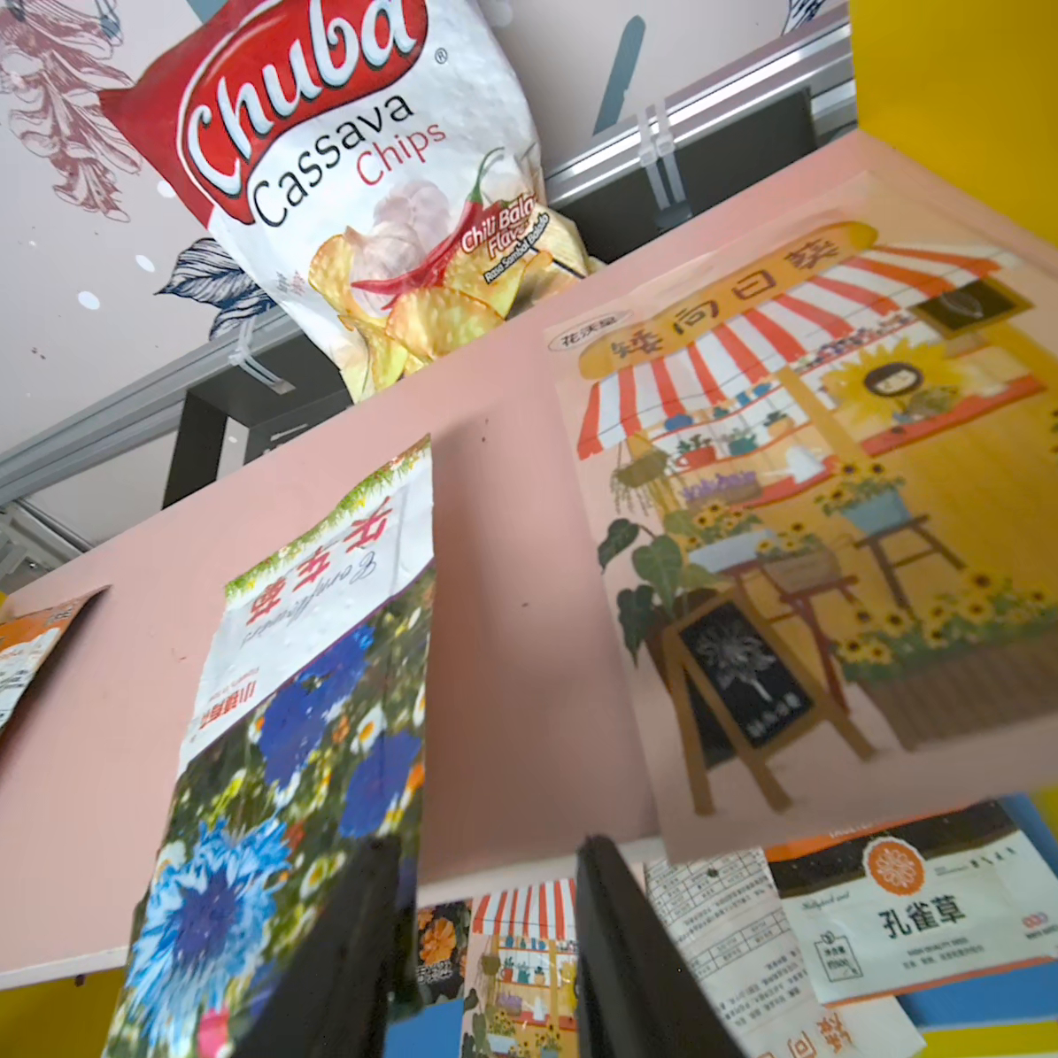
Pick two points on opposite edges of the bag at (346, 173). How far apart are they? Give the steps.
Actual span ≈ 16.1 cm
Edge pixels: (224, 246), (514, 75)
Span in pixels = √((514 - 224)² + (246 - 75)²) = 337 px
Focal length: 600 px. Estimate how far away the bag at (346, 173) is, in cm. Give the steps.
Distance = focal length · actual span / span in pixels = 600 · 16.1 / 337 = 28.7 cm
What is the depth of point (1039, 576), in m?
0.099
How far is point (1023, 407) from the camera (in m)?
0.118
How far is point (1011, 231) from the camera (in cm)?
14.8
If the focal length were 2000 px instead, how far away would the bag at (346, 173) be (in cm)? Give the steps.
Distance = focal length · actual span / span in pixels = 2000 · 16.1 / 337 = 95.5 cm
